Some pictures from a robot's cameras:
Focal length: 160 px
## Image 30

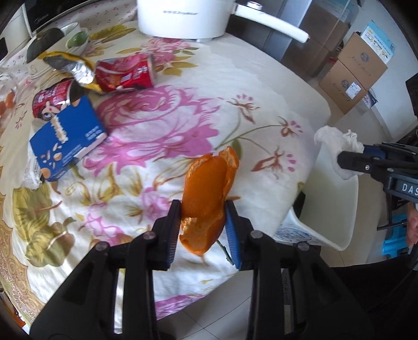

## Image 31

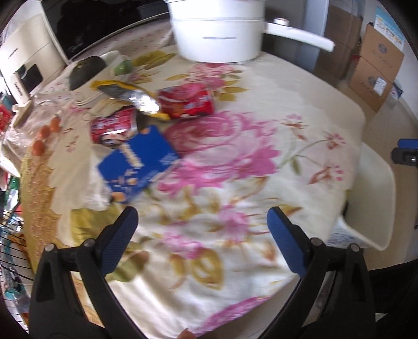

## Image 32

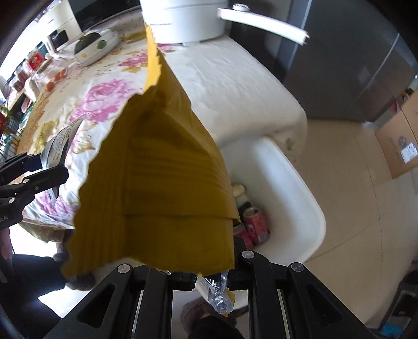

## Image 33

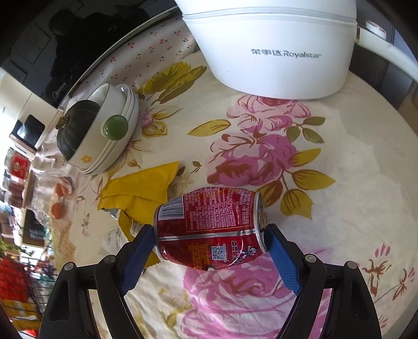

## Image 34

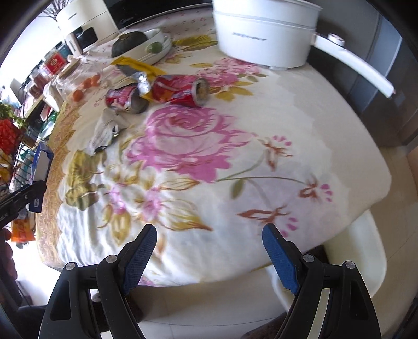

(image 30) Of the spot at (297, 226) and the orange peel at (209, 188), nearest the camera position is the orange peel at (209, 188).
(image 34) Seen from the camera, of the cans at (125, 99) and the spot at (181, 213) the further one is the cans at (125, 99).
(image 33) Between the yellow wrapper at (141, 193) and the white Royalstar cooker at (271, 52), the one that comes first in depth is the white Royalstar cooker.
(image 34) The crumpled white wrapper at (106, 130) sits 22.4 cm from the camera.
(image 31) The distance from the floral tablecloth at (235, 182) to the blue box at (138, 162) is 11.3 cm.
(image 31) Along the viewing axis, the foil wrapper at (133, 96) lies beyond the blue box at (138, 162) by 2.9 cm.
